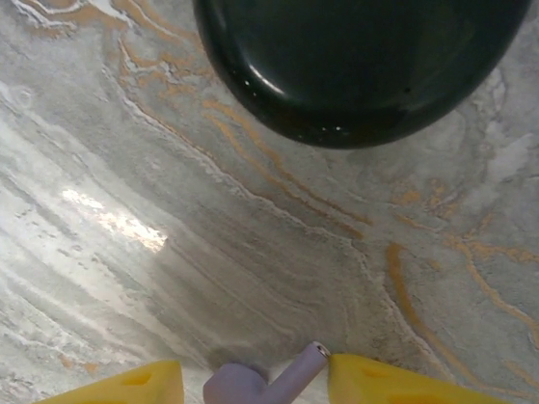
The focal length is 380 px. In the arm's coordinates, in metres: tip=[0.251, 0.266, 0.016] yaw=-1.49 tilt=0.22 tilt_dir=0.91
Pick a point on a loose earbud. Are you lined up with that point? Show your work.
Loose earbud: at (255, 390)
Going straight down, the gripper lands at: (255, 374)
Gap right in the image ~ 0.001 m
Gap up in the image ~ -0.003 m
Image right, in the arm's axes = (cos(yaw), sin(yaw)) = (cos(-1.49), sin(-1.49)) = (0.081, -0.997)
Image up, in the arm's axes = (-sin(yaw), cos(yaw)) = (0.997, 0.081)
Move = gap right * image right + gap up * image up = 0.001 * (0.081, -0.997) + (-0.003) * (0.997, 0.081) = (-0.003, -0.001) m
Goal = tip + move = (0.251, 0.266) + (-0.003, -0.001) = (0.248, 0.265) m
Length of the move = sqrt((-0.003)**2 + (-0.001)**2) = 0.003 m
Lined up (within 0.02 m)? 0.003 < 0.02, so yes
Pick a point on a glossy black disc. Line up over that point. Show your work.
Glossy black disc: at (356, 58)
Going straight down, the gripper lands at: (255, 374)
Gap right in the image ~ 0.019 m
Gap up in the image ~ 0.069 m
Image right, in the arm's axes = (cos(yaw), sin(yaw)) = (cos(-1.49), sin(-1.49)) = (0.081, -0.997)
Image up, in the arm's axes = (-sin(yaw), cos(yaw)) = (0.997, 0.081)
Move = gap right * image right + gap up * image up = 0.019 * (0.081, -0.997) + 0.069 * (0.997, 0.081) = (0.070, -0.013) m
Goal = tip + move = (0.251, 0.266) + (0.070, -0.013) = (0.321, 0.253) m
Length of the move = sqrt(0.070**2 + (-0.013)**2) = 0.071 m
Lined up before the move (within 0.02 m)? 0.071 >= 0.02, so no
